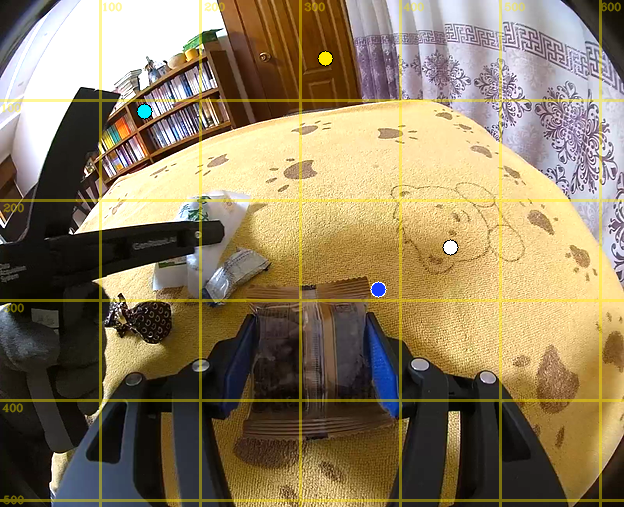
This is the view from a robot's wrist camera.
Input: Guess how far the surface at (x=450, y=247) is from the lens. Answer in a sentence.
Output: I'd say 14.5 cm.
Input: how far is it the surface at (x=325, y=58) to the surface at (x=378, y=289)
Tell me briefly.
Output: About 164.6 cm.
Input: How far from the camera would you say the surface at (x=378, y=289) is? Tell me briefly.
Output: Approximately 13.8 cm.
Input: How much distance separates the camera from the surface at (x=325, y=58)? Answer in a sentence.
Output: It's 115.3 cm away.
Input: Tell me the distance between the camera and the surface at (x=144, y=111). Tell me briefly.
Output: Looks like 125.3 cm.
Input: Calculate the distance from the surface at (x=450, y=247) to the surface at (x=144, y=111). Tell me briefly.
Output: Approximately 207.9 cm.
